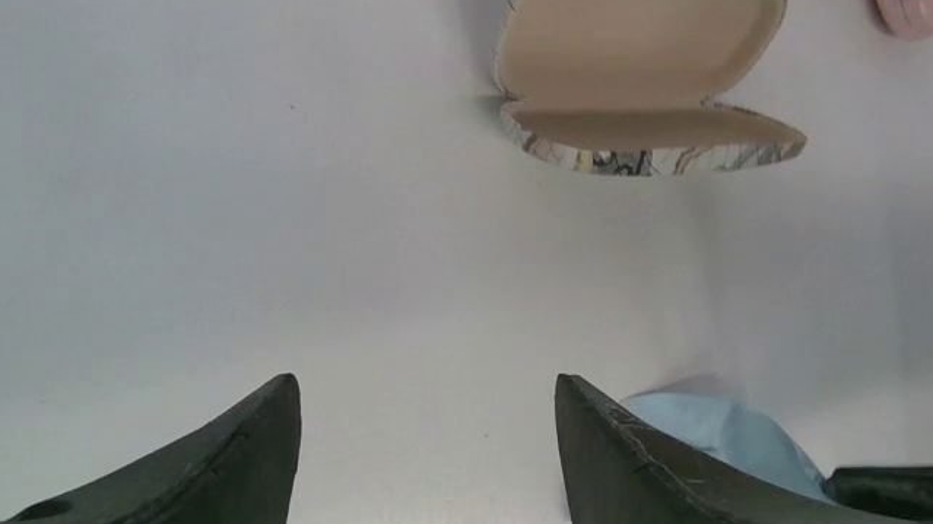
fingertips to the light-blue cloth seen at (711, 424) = 23.2 cm.
